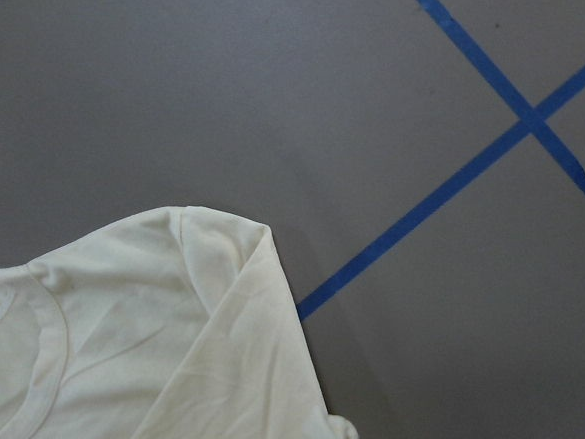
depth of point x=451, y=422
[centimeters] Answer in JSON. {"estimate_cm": 28.0}
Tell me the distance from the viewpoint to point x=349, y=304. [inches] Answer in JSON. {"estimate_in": 11.3}
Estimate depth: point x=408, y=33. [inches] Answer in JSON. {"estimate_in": 11.2}
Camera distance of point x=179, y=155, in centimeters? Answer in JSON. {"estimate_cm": 30.0}
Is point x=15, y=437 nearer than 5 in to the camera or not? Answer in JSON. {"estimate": false}
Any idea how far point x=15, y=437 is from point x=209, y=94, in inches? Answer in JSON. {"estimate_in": 10.3}
